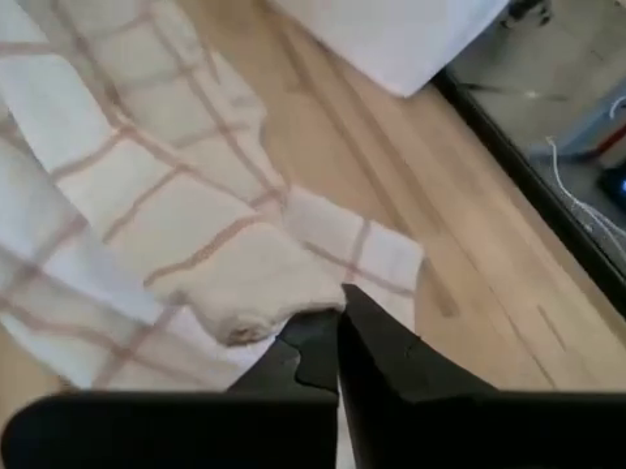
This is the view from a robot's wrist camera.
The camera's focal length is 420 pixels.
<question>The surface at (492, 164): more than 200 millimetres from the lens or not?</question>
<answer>Yes.</answer>
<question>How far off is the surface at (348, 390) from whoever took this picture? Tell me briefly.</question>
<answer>Approximately 89 millimetres.</answer>
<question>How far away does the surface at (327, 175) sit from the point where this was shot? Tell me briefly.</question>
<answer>Somewhere near 345 millimetres.</answer>
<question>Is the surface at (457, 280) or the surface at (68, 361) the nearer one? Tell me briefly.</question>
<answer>That's the surface at (68, 361).</answer>
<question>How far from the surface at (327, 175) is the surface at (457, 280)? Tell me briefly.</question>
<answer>It comes to 131 millimetres.</answer>
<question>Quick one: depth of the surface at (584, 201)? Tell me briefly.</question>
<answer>It's 2494 millimetres away.</answer>
